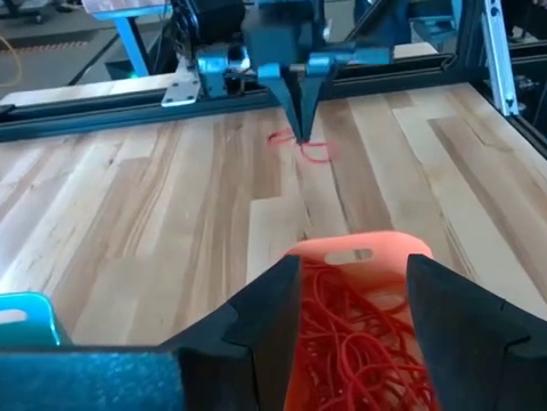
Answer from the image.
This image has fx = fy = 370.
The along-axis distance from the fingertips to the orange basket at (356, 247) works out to 12.8 cm.
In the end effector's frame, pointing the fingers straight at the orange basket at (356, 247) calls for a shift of 1.0 cm right and 5.4 cm down.
